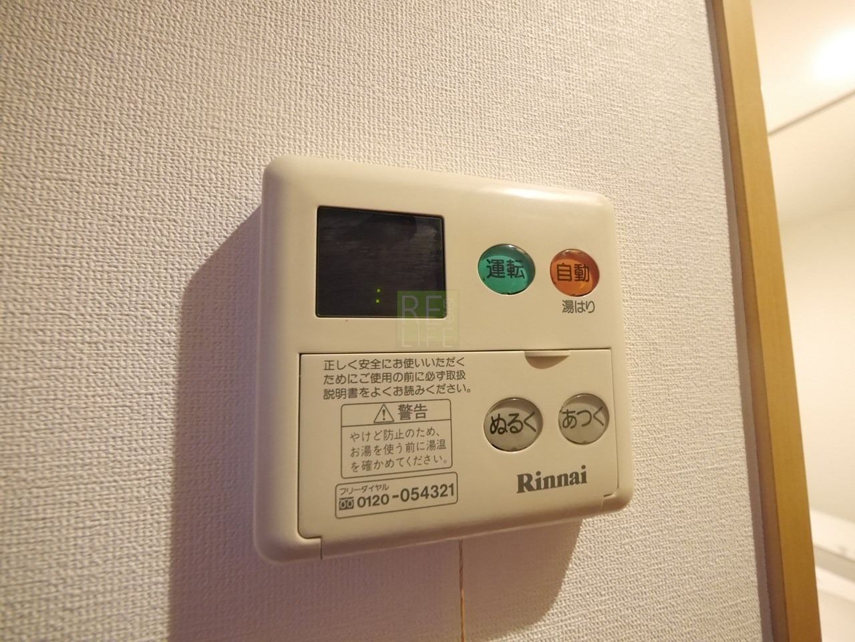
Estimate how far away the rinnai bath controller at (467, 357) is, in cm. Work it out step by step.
Edges: (350, 160), (350, 554)
True span ≈ 14.0 cm
Span in pixels = 554 − 160 = 394 px
Focal length ≈ 350 px
Depth = focal length × true span / span in pixels = 350 × 14.0 / 394 = 12.4 cm
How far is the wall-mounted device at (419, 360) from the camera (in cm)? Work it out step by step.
Edges: (351, 161), (351, 554)
True span ≈ 14.0 cm
Span in pixels = 554 − 161 = 393 px
Depth = focal length × true span / span in pixels = 350 × 14.0 / 393 = 12.5 cm
